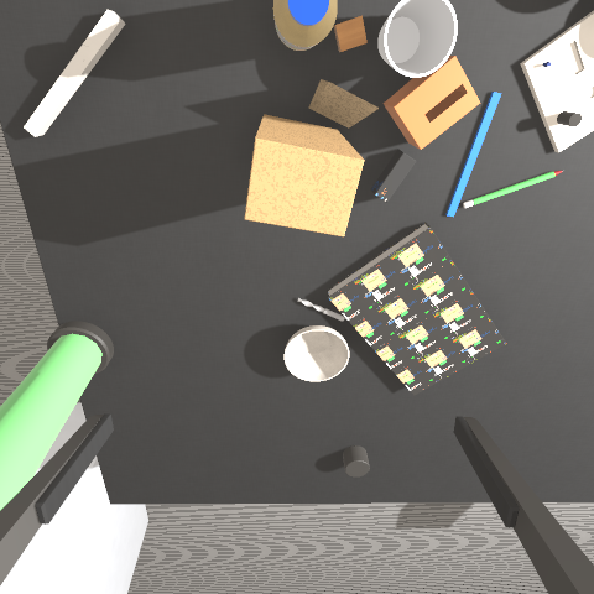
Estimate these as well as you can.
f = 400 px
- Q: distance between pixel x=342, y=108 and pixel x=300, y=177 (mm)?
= 150
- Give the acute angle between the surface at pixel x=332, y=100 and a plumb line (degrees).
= 19
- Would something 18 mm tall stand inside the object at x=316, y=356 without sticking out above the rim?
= yes
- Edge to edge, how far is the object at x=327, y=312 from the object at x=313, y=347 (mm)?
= 17
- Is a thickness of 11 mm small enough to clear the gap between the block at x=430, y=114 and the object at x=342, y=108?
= yes
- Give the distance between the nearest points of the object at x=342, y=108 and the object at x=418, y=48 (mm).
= 36
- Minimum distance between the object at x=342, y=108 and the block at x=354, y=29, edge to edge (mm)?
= 32
